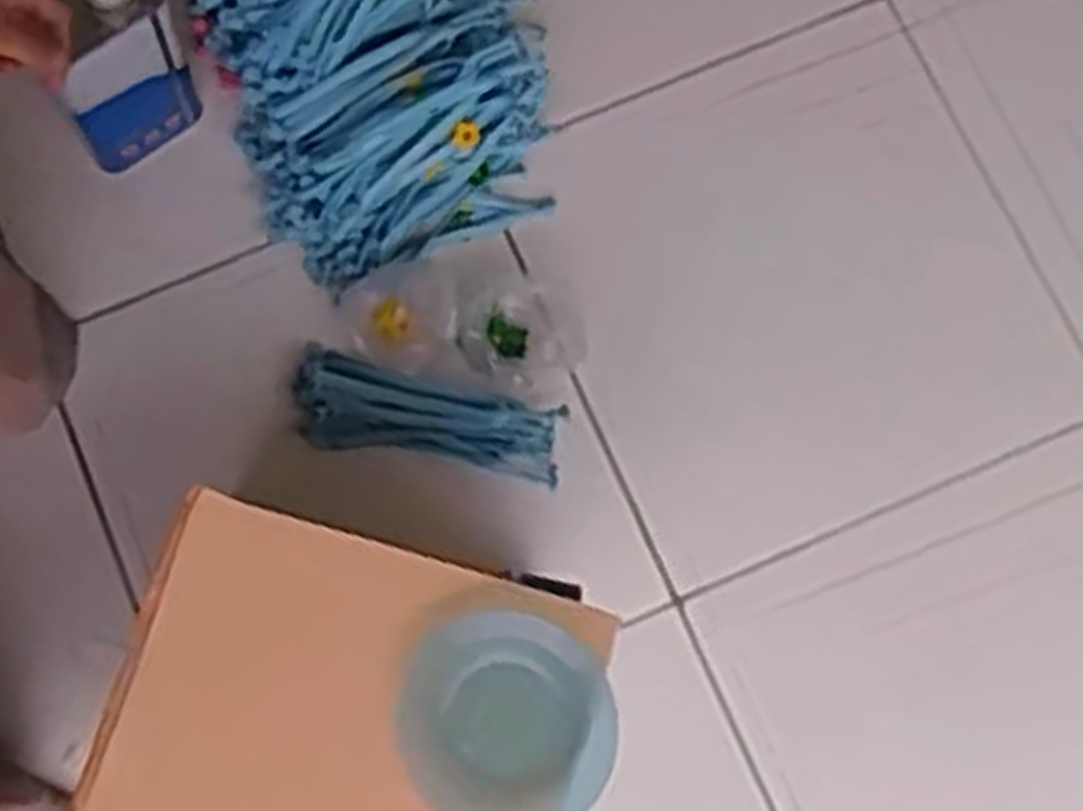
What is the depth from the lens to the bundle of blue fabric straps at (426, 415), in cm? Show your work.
Edges: (290, 388), (556, 461)
Real size parallel to the image plane ≈ 22.2 cm
Size in the image = √((556 - 290)² + (461 - 388)²) = 276 px
Focal length ≈ 1420 px
Depth = focal length × real size / size in the image = 1420 × 22.2 / 276 = 114.2 cm
